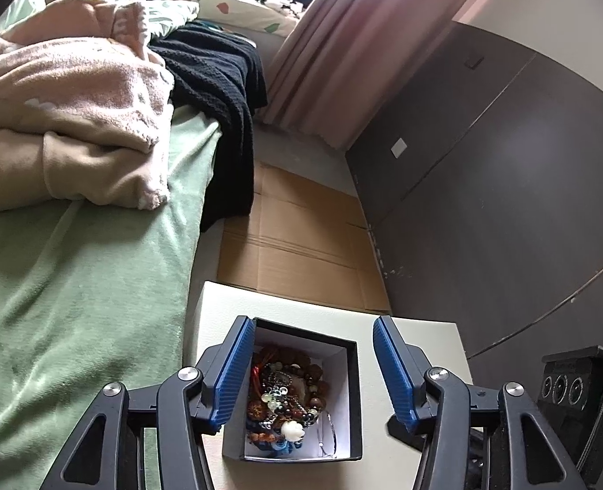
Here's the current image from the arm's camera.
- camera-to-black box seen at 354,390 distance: 21.3 cm
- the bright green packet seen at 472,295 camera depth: no bright green packet in this image
